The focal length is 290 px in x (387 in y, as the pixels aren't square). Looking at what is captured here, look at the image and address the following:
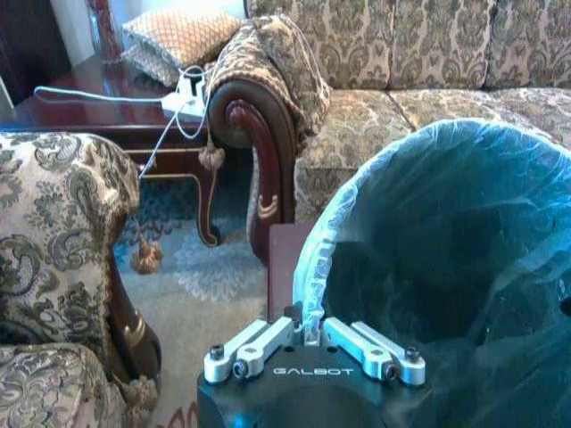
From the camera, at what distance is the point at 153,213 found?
1.580 metres

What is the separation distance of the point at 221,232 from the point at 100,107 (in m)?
0.673

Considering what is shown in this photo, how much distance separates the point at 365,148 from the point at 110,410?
1.007 metres

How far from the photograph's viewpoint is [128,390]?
786mm

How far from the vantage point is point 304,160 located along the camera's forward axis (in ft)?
3.669

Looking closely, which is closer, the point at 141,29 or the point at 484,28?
the point at 141,29

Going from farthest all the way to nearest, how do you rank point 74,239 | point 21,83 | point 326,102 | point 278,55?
point 21,83 → point 326,102 → point 278,55 → point 74,239

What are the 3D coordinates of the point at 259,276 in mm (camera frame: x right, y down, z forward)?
(-139, 215, 1333)

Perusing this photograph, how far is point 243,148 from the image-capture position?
1.117 m

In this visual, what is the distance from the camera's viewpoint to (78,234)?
1.933 feet

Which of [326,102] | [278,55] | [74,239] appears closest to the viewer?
[74,239]

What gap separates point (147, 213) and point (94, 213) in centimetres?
103.3

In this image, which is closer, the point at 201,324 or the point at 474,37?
the point at 201,324

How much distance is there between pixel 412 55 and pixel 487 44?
1.316 feet

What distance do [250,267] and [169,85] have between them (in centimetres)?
72.3

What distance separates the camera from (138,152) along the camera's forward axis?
3.864 ft

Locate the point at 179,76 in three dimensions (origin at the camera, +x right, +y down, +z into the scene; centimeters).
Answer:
(-48.4, -45.8, 127.3)

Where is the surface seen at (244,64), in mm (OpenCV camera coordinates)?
(-162, -409, 1051)

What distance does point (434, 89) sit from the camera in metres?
1.530

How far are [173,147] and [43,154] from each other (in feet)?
1.976

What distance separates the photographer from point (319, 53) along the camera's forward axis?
4.816ft

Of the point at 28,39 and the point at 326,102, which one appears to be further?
the point at 28,39

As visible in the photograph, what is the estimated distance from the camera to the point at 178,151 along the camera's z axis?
1186mm
